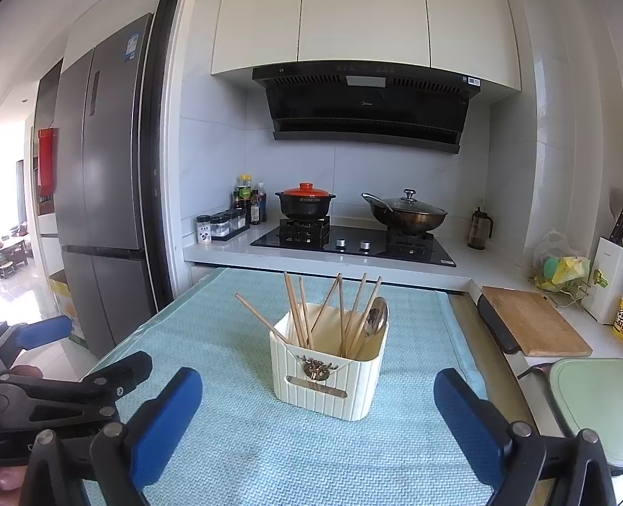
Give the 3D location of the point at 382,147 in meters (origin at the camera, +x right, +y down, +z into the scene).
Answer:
(0.339, -0.518, 1.279)

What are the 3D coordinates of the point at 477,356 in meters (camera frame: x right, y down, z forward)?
(0.368, 0.220, 0.514)

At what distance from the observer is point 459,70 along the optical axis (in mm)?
776

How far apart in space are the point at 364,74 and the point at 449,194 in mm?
712

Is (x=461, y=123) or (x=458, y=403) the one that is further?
(x=461, y=123)

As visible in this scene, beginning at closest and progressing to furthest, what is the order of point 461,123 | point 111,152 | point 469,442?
1. point 469,442
2. point 111,152
3. point 461,123

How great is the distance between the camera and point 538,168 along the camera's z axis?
2.320ft

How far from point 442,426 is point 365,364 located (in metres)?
0.189

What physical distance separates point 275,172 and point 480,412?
4.761ft

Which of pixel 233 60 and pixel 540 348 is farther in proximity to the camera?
pixel 233 60

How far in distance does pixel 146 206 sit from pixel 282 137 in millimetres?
712

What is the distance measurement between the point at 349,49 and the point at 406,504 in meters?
1.236

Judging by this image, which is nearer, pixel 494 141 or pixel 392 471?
pixel 392 471

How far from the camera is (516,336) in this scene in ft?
1.498

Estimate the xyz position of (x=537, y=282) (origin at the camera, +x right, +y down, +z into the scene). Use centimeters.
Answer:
(77.0, 7.6, 73.1)

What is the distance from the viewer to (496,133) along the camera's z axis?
1.032 meters

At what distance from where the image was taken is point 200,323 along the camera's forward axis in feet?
2.050

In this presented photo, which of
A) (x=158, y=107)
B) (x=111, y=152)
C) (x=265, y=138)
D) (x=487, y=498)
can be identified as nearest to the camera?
(x=487, y=498)

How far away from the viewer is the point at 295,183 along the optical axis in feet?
4.656

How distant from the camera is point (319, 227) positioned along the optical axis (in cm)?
113.6

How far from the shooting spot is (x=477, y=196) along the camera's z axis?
1222mm

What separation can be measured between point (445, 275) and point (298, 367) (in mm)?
628

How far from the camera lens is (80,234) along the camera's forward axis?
1082 millimetres
